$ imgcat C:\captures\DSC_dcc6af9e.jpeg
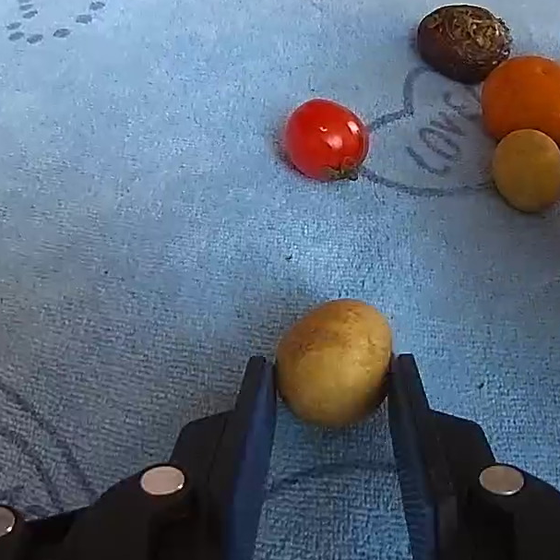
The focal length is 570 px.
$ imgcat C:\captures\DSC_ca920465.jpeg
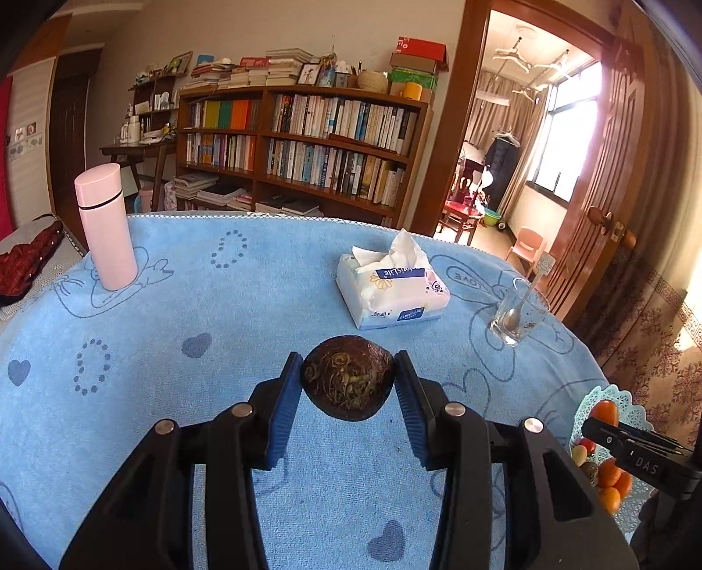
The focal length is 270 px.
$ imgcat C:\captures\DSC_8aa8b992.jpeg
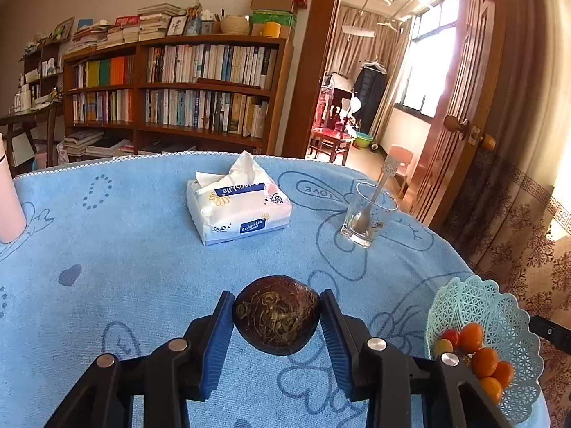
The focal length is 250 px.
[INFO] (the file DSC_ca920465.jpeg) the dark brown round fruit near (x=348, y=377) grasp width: 4 centimetres
